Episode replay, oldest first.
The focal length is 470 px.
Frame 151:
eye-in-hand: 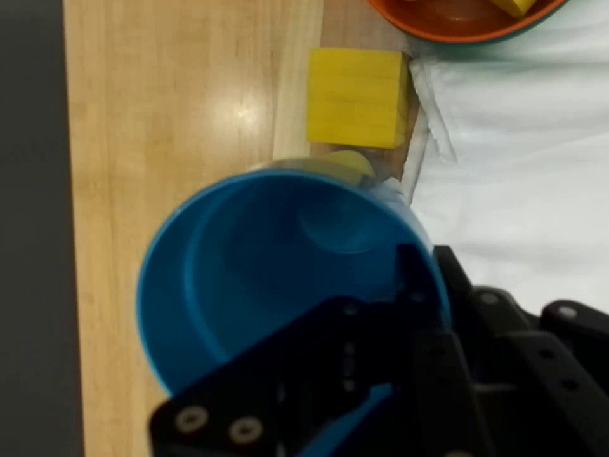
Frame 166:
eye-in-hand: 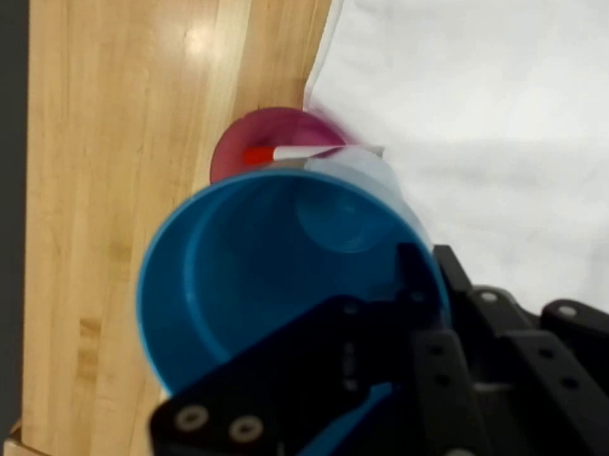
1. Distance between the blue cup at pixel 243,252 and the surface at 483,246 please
approx. 23.7 cm
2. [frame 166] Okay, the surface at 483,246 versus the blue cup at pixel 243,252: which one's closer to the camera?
the blue cup at pixel 243,252
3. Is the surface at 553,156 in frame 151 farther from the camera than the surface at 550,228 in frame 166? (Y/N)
N
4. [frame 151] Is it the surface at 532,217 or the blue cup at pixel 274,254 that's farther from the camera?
the surface at 532,217
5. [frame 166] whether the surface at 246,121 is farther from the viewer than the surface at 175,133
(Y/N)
N
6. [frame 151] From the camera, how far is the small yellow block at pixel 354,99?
approx. 24.9 cm
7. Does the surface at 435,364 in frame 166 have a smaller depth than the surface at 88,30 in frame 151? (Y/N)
Y
